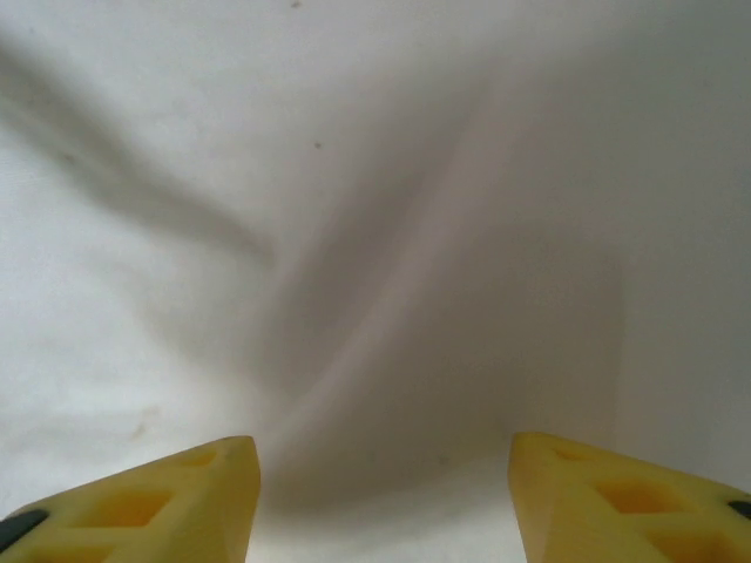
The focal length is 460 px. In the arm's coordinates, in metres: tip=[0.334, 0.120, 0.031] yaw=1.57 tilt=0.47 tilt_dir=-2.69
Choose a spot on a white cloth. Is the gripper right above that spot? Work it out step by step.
White cloth: at (384, 237)
Where the gripper would land: (399, 428)
Error right in the image ≈ -0.002 m
Error up in the image ≈ 0.046 m
Image right, in the arm's axes = (cos(yaw), sin(yaw)) = (cos(1.57), sin(1.57)) = (0.001, 1.000)
Image up, in the arm's axes = (-sin(yaw), cos(yaw)) = (-1.000, 0.001)
Move = error right × image right + error up × image up = -0.002 × (0.001, 1.000) + 0.046 × (-1.000, 0.001) = (-0.046, -0.002) m
Target = tip + move = (0.334, 0.120) + (-0.046, -0.002) = (0.288, 0.118) m
Length of the move = √((-0.046)² + (-0.002)²) = 0.046 m
Lined up (within 0.02 m)? 0.046 ≥ 0.02, so no
